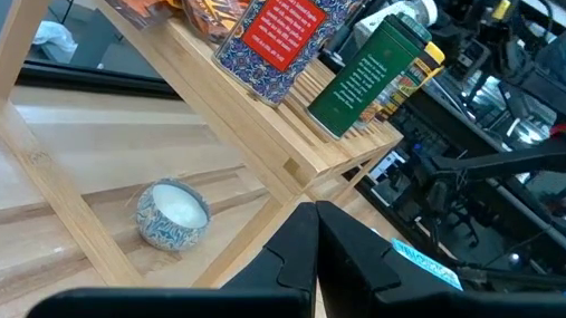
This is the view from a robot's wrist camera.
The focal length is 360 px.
Please tell me whether point (201, 131) or point (219, 32) is farther from the camera.
point (201, 131)
18 centimetres — is point (37, 60) closer than that to the camera? Yes or no?
no
how far away is point (203, 157) from the camera in this shot
Round it. Write numbers in words.
forty-six centimetres
Answer this for the image: point (242, 114) closer to the camera than point (442, 13)? Yes or no?
yes
Give the depth of point (209, 71) relative to the camera. Round it. Write numbers in words.
nineteen centimetres
